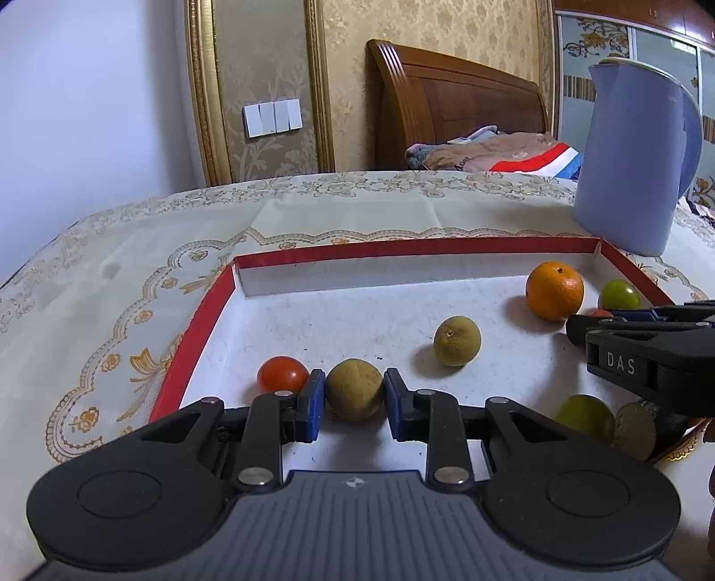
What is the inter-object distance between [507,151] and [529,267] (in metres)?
1.110

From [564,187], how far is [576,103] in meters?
3.229

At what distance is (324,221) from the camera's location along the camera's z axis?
36.5 cm

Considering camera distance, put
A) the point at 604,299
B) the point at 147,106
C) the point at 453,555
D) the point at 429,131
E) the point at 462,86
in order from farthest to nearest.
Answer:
1. the point at 462,86
2. the point at 429,131
3. the point at 147,106
4. the point at 604,299
5. the point at 453,555

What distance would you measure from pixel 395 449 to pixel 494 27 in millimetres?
2218

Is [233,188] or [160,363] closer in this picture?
[160,363]

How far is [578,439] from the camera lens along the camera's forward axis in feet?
0.209

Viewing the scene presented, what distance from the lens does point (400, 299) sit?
0.234 metres

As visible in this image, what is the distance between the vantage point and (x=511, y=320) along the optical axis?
208mm

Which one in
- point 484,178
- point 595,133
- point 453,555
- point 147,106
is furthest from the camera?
point 147,106

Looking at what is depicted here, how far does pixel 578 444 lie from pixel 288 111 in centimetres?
96.1

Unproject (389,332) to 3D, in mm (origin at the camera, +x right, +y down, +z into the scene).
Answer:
(22, 22, 208)

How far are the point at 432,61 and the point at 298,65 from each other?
2.116ft

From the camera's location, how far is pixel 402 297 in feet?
0.776

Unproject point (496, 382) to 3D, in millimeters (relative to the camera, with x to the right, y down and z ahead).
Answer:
(78, 47, 169)

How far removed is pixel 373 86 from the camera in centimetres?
102.4

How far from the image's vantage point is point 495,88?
4.658 ft

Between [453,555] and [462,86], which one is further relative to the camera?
[462,86]

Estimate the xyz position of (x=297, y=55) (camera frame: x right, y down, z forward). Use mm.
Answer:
(-160, -681, 751)

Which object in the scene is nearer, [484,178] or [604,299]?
[604,299]

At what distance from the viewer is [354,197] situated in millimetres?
427

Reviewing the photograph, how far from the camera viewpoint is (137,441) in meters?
0.063

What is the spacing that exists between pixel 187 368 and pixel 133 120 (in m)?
0.802
